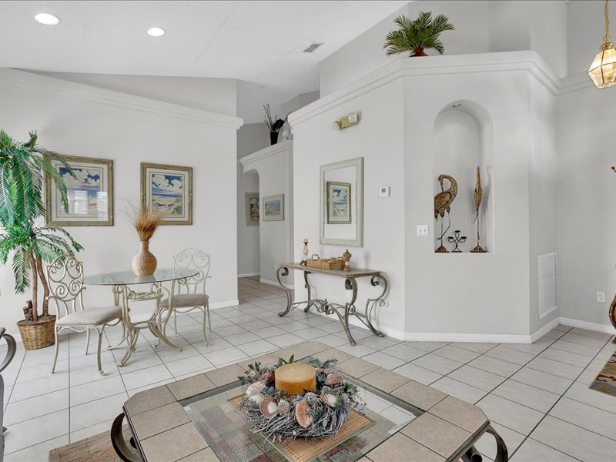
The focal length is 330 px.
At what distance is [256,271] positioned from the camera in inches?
341

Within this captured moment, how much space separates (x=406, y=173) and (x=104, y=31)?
3.30 meters

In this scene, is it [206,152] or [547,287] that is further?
[206,152]

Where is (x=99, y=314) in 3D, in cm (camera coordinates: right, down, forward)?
(-185, 74, 294)

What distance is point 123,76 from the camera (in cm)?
430

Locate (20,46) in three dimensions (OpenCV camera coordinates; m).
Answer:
(-2.82, -1.81, 3.24)

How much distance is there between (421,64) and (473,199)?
1.56 m

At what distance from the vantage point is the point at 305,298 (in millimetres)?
5020

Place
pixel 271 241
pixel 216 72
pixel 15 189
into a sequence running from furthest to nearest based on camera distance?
pixel 271 241 > pixel 216 72 > pixel 15 189

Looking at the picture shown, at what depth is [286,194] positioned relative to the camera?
682 cm

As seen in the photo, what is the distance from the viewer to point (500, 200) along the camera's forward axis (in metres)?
3.45

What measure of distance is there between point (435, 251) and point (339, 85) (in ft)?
8.93

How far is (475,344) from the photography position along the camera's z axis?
11.2ft

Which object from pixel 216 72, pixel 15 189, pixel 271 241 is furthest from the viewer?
pixel 271 241

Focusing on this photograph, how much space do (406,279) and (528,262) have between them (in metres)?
1.24

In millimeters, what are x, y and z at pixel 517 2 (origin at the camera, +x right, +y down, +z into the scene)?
(2327, -2532, 3662)

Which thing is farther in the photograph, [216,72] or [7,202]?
[216,72]

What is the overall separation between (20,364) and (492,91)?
530 cm

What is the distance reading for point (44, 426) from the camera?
2.10m

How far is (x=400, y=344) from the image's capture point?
3.44 meters

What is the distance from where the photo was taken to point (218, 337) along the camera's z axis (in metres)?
3.73

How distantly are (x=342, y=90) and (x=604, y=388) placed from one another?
3.85 meters

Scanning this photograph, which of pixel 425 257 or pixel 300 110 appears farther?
pixel 300 110
